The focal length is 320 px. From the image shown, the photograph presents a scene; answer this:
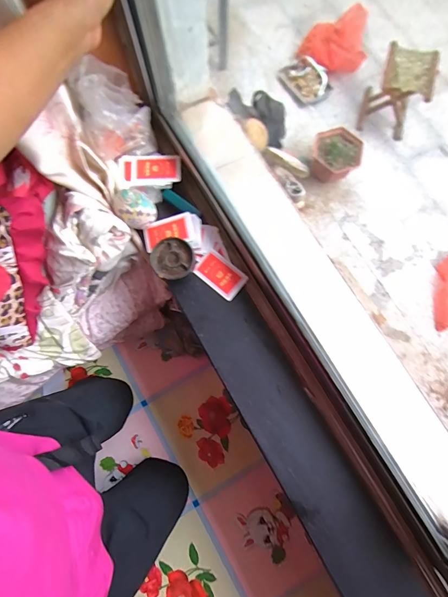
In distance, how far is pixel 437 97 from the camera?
1.439 metres

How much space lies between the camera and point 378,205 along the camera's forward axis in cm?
152.8

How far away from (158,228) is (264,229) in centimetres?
24.3

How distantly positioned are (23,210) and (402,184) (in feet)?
5.295

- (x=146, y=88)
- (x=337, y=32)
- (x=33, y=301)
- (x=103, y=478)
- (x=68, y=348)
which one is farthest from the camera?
(x=337, y=32)

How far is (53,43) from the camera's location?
275 mm

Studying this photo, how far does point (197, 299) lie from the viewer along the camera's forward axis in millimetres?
601

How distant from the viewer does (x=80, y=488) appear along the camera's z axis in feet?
1.374

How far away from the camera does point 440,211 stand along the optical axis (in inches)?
57.64

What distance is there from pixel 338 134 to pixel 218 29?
608 millimetres

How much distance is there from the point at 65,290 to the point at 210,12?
3.625 feet

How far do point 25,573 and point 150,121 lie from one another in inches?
24.60

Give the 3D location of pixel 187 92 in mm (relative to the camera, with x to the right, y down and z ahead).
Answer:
(-72, -405, 622)

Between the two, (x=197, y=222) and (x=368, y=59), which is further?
(x=368, y=59)

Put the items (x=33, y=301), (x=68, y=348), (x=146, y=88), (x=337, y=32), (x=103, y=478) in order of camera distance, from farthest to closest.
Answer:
(x=337, y=32), (x=103, y=478), (x=68, y=348), (x=33, y=301), (x=146, y=88)

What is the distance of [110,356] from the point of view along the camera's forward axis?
0.845 m

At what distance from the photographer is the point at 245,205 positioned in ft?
2.353

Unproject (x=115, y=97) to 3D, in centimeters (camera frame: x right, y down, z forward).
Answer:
(-17.3, -31.9, 50.3)

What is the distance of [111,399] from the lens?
695 mm

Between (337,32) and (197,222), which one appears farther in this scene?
(337,32)

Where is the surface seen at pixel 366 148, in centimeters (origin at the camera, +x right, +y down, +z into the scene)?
(68.1, -72.1, 152.1)

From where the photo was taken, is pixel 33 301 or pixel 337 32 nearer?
pixel 33 301

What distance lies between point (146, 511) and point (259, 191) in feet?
2.167
